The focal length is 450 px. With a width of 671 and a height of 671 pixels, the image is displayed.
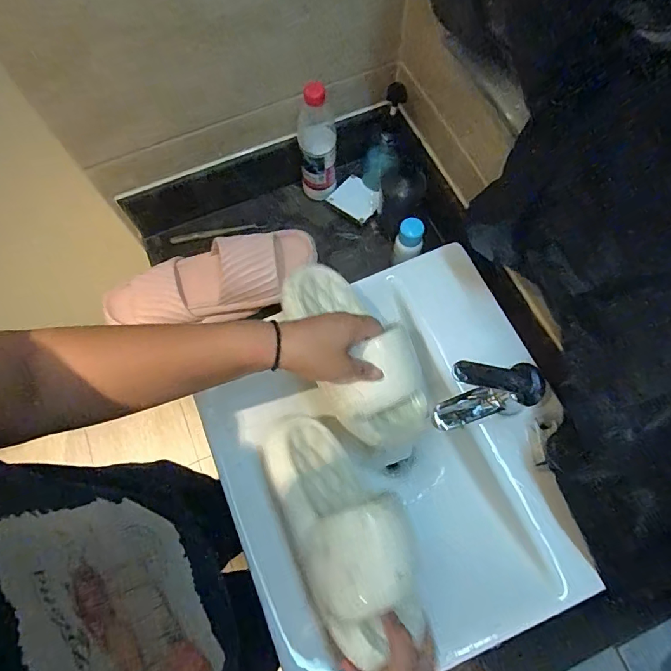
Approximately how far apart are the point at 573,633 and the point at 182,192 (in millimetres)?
813

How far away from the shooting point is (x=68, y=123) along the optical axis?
583mm

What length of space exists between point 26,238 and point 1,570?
2.060ft

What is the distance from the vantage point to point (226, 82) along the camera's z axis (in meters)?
0.639

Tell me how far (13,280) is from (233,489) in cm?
51.1

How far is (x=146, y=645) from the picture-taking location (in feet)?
0.958

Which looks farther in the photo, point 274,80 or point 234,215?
point 234,215

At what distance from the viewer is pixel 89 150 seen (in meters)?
0.623

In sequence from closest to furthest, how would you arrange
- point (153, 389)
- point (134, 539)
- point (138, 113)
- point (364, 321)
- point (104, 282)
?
point (134, 539)
point (153, 389)
point (364, 321)
point (138, 113)
point (104, 282)

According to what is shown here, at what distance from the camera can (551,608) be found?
47.6 cm

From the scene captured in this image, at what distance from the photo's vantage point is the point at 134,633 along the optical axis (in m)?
0.285

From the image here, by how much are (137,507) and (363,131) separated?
2.186 ft

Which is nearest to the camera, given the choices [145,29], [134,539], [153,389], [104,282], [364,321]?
[134,539]

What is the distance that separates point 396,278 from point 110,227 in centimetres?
47.7

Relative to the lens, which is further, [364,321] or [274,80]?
[274,80]

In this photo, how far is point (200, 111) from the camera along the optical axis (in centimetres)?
65.4

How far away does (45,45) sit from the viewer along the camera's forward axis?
1.632 feet

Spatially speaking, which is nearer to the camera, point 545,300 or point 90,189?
point 545,300

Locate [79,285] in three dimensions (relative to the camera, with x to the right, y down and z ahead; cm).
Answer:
(-44.0, -8.7, 76.7)

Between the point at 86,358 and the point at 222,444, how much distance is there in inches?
9.26

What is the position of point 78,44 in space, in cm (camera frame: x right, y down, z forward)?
(-29.4, -33.3, 51.3)

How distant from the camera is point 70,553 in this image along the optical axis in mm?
262

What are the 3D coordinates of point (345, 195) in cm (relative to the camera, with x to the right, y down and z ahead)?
(1.8, -25.1, 80.3)
